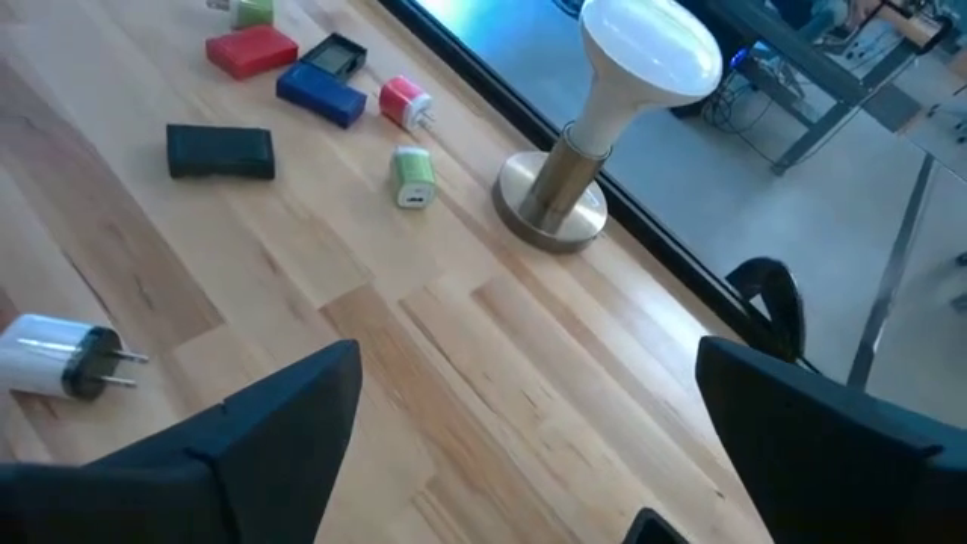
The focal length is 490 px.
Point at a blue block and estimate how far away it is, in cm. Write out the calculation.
Pixel: (307, 85)
Endpoints: (283, 76), (361, 113)
Apparent size = √((361 − 283)² + (113 − 76)²) = 86 px
True size ≈ 6.5 cm
Distance from the camera = focal length × true size ÷ apparent size = 490 × 6.5 ÷ 86 = 37.0 cm
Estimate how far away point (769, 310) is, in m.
0.419
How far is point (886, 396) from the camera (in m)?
1.927
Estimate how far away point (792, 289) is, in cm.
40.7
